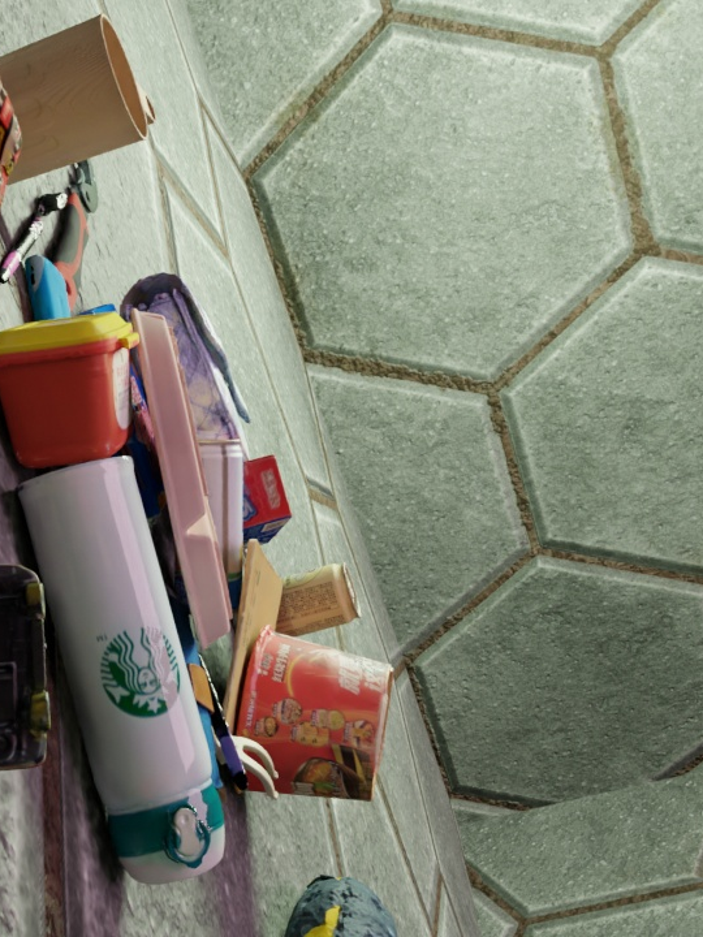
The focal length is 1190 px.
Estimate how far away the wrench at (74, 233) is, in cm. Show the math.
Edge pixels: (84, 160), (70, 305)
Real span across the view: about 11.5 cm
Span in pixels = sqrt((84 - 70)^2 + (305 - 160)^2) = 146 px
Depth = focal length * real span / span in pixels = 1190 * 11.5 / 146 = 93.7 cm
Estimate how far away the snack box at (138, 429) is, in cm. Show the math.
Edge pixels: (98, 305), (166, 518)
Real span across the view: about 16.8 cm
Span in pixels = sqrt((166 - 98)^2 + (518 - 305)^2) = 224 px
Depth = focal length * real span / span in pixels = 1190 * 16.8 / 224 = 89.2 cm
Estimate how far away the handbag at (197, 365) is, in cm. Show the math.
Edge pixels: (141, 278), (241, 440)
Real span across the view: about 16.3 cm
Span in pixels = sqrt((241 - 141)^2 + (440 - 278)^2) = 190 px
Depth = focal length * real span / span in pixels = 1190 * 16.3 / 190 = 102.1 cm
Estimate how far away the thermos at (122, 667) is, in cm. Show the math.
Edge pixels: (73, 465), (184, 880)
Real span across the view: about 23.3 cm
Span in pixels = sqrt((184 - 73)^2 + (880 - 465)^2) = 430 px
Depth = focal length * real span / span in pixels = 1190 * 23.3 / 430 = 64.5 cm
